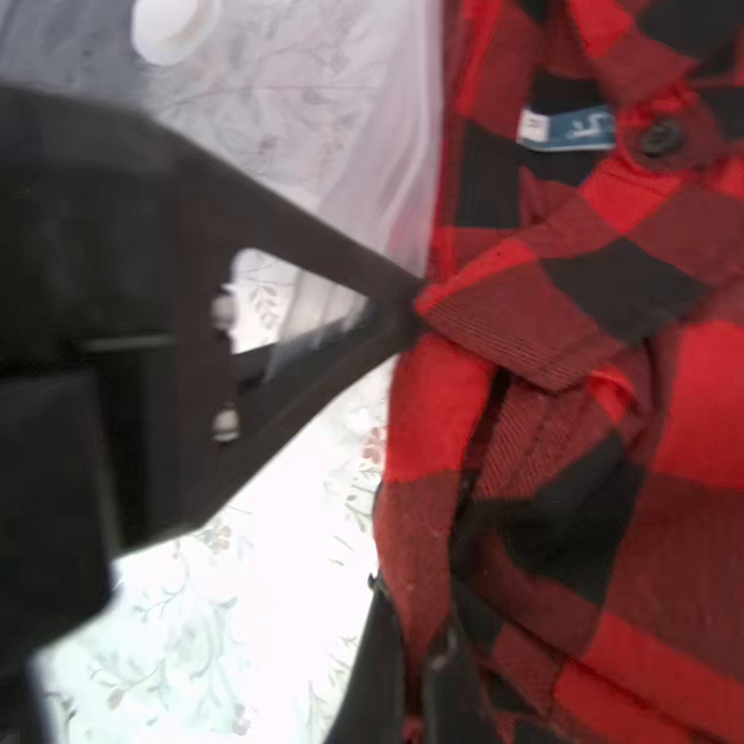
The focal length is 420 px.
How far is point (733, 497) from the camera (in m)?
0.112
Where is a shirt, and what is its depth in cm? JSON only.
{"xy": [695, 502], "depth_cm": 11.5}
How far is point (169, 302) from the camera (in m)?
0.062
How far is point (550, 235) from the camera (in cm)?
13.6
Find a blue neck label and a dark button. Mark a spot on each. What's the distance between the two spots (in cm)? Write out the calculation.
Blue neck label: at (580, 130), depth ≈ 14.7 cm
Dark button: at (662, 137), depth ≈ 13.2 cm
Offset in the image plane ≈ 2.3 cm
Depth offset = 14.7 − 13.2 = 1.5 cm
Straight-line distance = √(offset in the image plane² + depth offset²) = √(2.3² + 1.5²) = 2.7 cm
